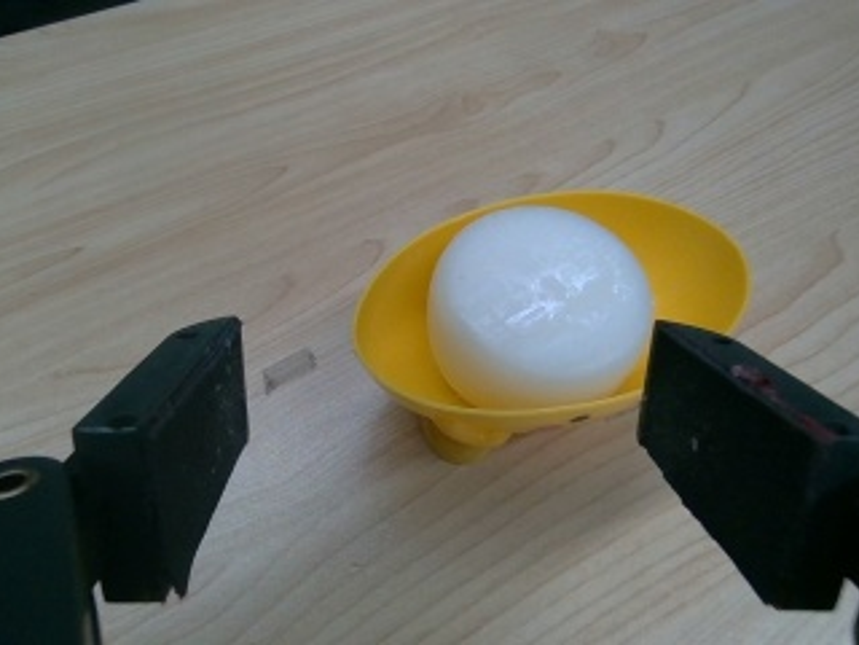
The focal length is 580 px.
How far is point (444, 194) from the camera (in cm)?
27.2
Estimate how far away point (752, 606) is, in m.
0.182
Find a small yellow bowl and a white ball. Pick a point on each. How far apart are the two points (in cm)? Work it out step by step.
Small yellow bowl: at (688, 253), depth: about 19.5 cm
White ball: at (538, 315), depth: about 16.2 cm
Offset in the image plane: about 6.3 cm
Depth offset = 19.5 - 16.2 = 3.3 cm
Total distance = sqrt(offset in the image plane^2 + depth offset^2) = sqrt(6.3^2 + 3.3^2) = 7.1 cm
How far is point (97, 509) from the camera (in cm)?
6.7
